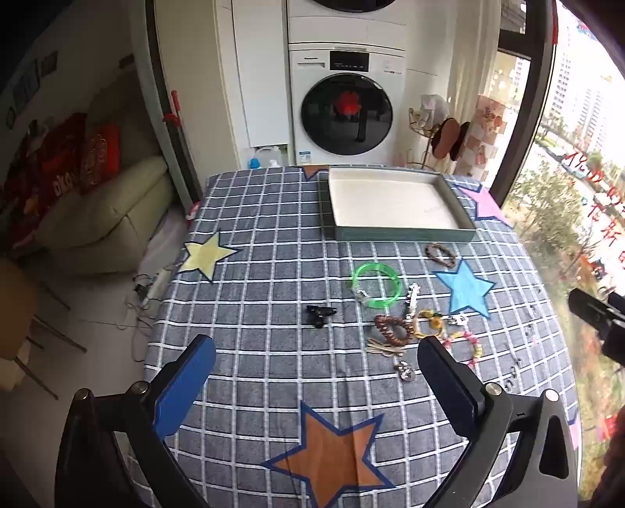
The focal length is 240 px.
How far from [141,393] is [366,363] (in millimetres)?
280

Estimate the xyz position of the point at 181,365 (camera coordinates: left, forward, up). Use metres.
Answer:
(0.053, 0.080, -0.039)

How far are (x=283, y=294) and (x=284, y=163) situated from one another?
1233 mm

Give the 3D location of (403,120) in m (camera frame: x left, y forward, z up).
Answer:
(-0.502, 1.124, 0.832)

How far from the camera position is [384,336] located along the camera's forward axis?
0.311m

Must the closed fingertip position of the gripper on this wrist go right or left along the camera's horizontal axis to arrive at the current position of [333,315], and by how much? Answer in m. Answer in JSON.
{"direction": "right", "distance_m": 0.027}

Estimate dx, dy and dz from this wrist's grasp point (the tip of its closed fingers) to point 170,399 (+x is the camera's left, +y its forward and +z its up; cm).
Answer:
(5.2, -6.5, -1.3)

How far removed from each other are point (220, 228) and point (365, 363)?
1.195ft

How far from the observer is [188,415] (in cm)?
24.5

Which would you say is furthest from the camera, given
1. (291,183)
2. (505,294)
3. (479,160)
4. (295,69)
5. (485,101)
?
(295,69)

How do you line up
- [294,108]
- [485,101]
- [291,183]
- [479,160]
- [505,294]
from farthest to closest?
1. [294,108]
2. [479,160]
3. [485,101]
4. [291,183]
5. [505,294]

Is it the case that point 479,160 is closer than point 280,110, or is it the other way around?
point 479,160

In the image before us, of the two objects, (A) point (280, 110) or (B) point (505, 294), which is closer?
(B) point (505, 294)

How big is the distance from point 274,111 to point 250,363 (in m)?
1.270

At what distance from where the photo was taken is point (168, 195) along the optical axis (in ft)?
3.512

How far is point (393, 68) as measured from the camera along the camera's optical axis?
872 mm

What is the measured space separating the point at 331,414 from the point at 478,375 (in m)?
0.221

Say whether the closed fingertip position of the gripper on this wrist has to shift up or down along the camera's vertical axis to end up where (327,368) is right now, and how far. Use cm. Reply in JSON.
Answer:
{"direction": "down", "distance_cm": 9.6}

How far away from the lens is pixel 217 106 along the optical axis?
790mm

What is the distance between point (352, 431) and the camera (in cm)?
24.0

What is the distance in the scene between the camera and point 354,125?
113.5 cm

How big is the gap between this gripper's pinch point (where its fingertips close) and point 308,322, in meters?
0.207

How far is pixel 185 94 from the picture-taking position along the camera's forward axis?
2.312ft

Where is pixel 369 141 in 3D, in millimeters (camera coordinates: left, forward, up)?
(-307, 1211, 711)

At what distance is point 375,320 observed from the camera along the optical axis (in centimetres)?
31.8

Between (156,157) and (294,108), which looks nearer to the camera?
(156,157)

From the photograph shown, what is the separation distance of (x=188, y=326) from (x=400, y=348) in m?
0.316
